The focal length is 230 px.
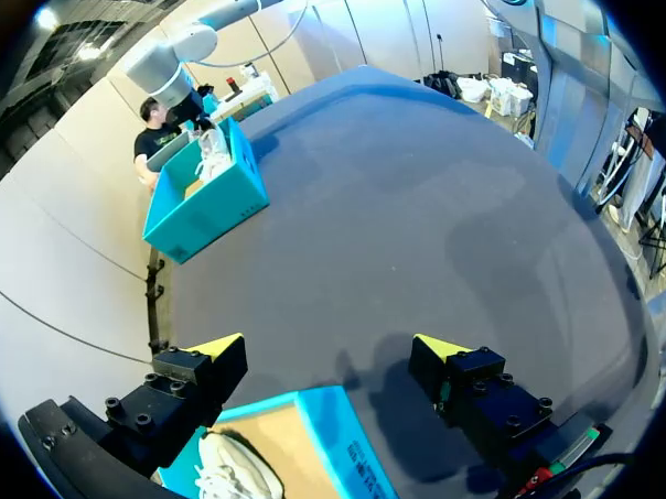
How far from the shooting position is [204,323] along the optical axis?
0.419 meters

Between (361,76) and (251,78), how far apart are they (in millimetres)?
1257

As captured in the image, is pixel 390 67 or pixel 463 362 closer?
pixel 463 362

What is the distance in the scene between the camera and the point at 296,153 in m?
0.601

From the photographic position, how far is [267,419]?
0.287m

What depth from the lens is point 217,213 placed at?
0.474 m

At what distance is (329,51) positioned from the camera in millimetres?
1578

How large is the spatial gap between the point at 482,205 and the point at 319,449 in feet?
1.452

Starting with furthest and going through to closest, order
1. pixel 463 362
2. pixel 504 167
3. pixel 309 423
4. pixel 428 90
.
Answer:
pixel 428 90
pixel 504 167
pixel 309 423
pixel 463 362

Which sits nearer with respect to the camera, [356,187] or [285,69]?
[356,187]

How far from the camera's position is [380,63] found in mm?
1735

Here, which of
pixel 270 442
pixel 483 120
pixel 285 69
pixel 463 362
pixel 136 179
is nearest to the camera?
pixel 463 362

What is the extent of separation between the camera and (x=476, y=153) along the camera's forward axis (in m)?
0.425

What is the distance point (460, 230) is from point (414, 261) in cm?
10.2

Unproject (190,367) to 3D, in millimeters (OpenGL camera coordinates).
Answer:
(-47, -39, -59)

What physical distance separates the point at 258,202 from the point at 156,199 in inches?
13.35

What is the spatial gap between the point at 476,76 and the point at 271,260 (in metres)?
3.060

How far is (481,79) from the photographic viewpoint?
1.708 meters

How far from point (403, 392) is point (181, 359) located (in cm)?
29.9

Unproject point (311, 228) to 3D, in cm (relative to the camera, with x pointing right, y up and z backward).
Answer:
(-4.2, 4.1, -45.2)

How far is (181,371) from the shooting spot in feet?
0.189

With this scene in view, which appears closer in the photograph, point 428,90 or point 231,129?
point 231,129

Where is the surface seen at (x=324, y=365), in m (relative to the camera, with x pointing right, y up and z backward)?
(-0.012, -0.173, -0.318)
